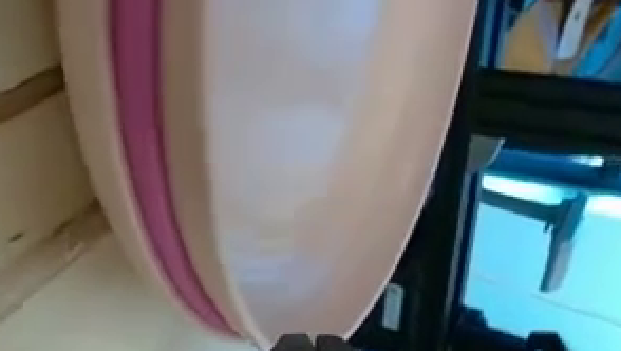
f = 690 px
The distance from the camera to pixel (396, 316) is 536 mm.
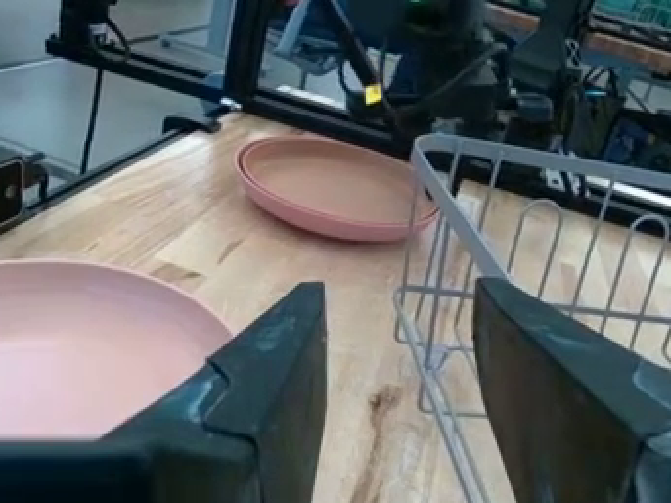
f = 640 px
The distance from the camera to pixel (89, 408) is 303 mm.
